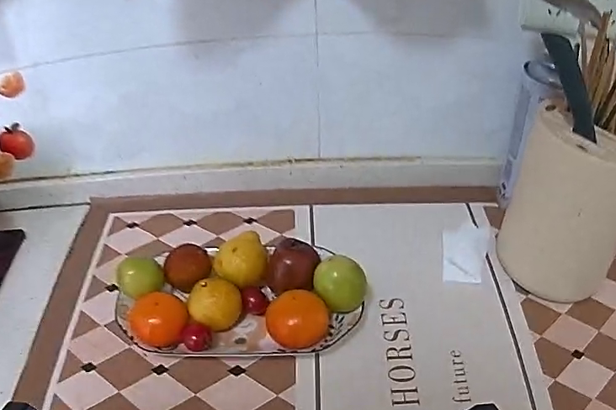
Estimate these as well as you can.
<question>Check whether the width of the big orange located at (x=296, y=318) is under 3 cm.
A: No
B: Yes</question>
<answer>A</answer>
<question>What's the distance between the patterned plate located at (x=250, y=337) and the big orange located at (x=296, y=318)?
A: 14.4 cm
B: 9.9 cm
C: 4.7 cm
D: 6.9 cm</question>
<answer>D</answer>
